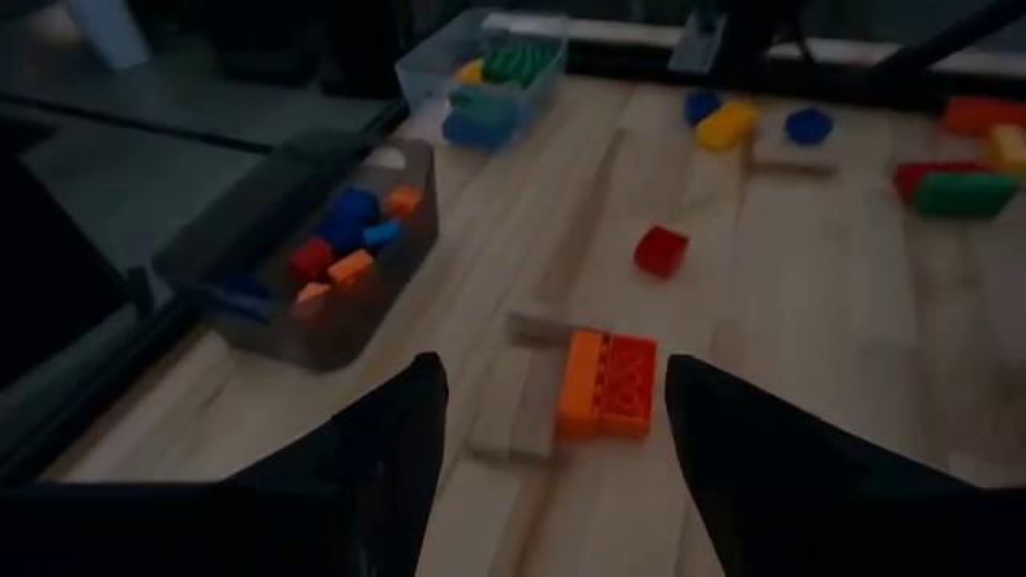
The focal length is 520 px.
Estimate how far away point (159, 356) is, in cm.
39.0
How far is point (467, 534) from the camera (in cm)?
29.0
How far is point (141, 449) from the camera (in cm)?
33.9
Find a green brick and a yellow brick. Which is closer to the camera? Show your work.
Green brick: pixel (970, 194), depth ≈ 43.2 cm
Yellow brick: pixel (722, 130), depth ≈ 53.6 cm
Compare the depths: 43.2 < 53.6
Closer: green brick
